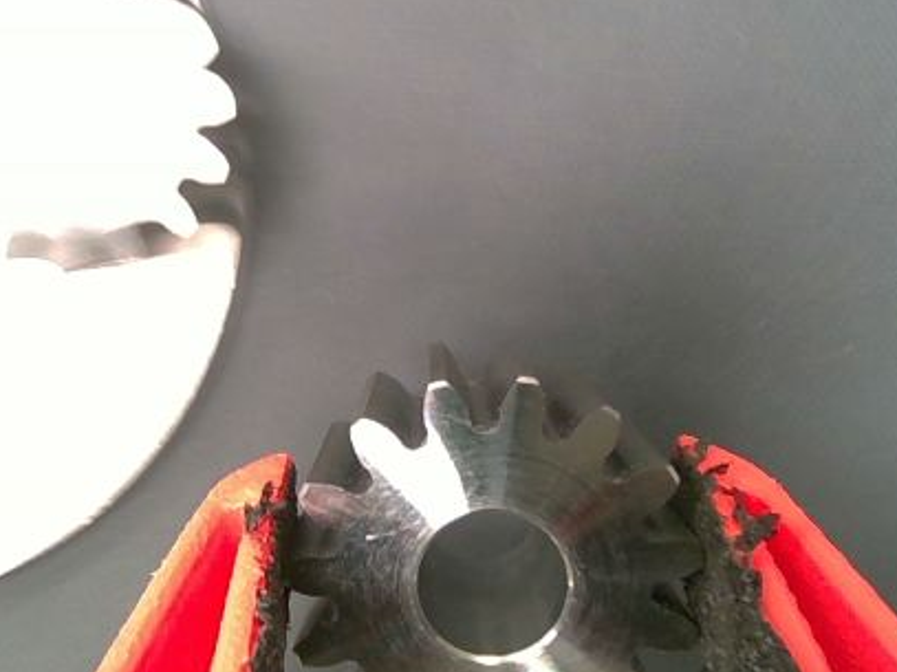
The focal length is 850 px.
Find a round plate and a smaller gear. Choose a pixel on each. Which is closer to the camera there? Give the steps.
Round plate: at (29, 470), depth ≈ 13.8 cm
Smaller gear: at (490, 587), depth ≈ 8.4 cm
Depths: 8.4 < 13.8
Answer: smaller gear
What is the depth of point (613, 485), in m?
0.083
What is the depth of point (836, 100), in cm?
13.9
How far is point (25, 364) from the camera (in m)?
0.136
